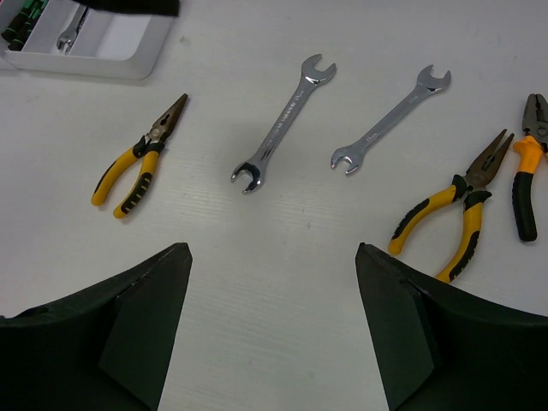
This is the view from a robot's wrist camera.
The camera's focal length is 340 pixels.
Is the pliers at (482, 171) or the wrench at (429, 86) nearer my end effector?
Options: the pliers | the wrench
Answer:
the pliers
